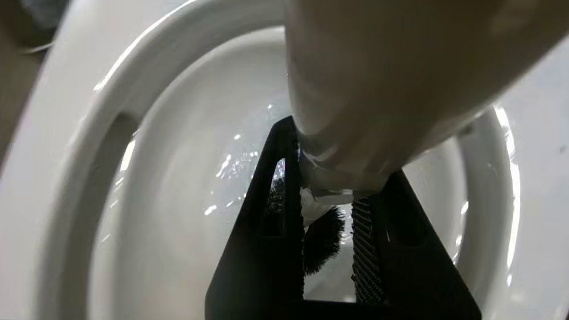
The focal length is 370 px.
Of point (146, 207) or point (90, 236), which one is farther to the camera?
point (146, 207)

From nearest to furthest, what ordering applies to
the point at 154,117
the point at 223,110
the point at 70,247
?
the point at 70,247 < the point at 154,117 < the point at 223,110

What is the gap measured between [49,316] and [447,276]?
259 millimetres

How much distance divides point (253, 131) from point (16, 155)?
21.0 centimetres

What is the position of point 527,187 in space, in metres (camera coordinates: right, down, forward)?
(0.150, 0.017, 0.222)

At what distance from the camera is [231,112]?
355 mm

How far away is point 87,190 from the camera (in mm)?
264

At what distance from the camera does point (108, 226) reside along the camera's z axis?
29.1 cm

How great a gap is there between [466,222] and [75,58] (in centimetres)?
29.8

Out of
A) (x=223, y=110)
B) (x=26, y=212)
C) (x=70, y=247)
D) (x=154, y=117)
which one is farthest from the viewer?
(x=223, y=110)

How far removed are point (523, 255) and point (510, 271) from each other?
1.2 centimetres

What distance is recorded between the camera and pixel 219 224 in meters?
0.365

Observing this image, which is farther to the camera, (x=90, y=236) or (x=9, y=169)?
(x=90, y=236)

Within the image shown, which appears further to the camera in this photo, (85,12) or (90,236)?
(90,236)

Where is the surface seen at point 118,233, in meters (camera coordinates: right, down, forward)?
(-0.134, 0.060, 0.300)

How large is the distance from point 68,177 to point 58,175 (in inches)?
0.43

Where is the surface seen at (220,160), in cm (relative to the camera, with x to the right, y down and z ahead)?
(-6.4, -0.1, 37.1)

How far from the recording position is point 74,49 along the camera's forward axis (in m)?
0.234

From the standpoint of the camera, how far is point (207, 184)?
36.2 cm

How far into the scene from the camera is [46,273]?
0.783 feet

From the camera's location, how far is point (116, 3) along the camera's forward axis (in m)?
0.238

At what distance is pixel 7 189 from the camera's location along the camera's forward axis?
0.222 meters

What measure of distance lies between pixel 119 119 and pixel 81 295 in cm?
12.9
